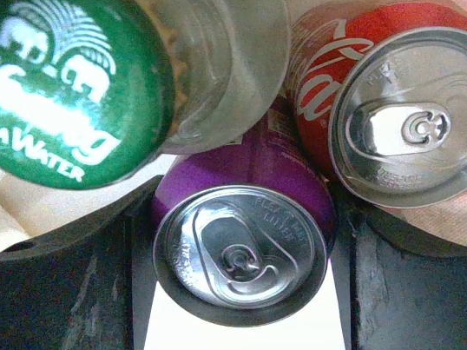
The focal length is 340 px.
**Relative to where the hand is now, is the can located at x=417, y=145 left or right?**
right

